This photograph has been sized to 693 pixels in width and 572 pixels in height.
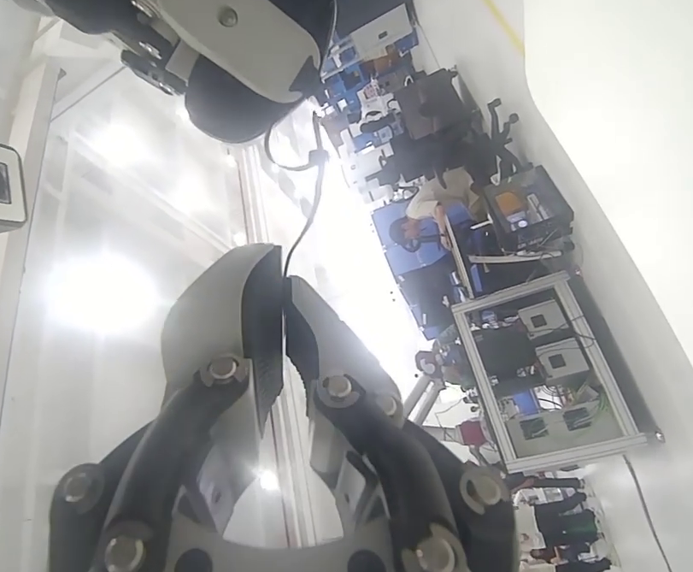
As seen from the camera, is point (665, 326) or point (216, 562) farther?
point (665, 326)

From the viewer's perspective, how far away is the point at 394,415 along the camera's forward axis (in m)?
0.087

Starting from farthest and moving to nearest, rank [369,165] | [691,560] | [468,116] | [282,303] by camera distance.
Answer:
[369,165], [468,116], [691,560], [282,303]

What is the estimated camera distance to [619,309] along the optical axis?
8.551 feet

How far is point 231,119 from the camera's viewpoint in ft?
0.414

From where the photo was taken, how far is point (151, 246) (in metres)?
5.092

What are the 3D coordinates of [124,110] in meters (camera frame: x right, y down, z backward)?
(-3.219, -2.571, -5.518)

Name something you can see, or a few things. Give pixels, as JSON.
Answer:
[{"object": "strap", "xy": [317, 191]}]

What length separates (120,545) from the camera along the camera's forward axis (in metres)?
0.055

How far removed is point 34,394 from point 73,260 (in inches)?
59.33

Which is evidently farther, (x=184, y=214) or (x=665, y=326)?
(x=184, y=214)

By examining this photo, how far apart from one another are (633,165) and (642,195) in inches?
1.33

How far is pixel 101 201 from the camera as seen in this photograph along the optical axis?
468.7 cm

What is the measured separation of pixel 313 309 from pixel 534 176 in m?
3.253

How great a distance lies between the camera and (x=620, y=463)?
3.710 metres

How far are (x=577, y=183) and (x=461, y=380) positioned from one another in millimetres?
1703

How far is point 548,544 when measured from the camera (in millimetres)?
4662

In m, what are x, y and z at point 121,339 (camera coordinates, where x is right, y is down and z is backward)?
(-2.546, 0.617, -4.339)
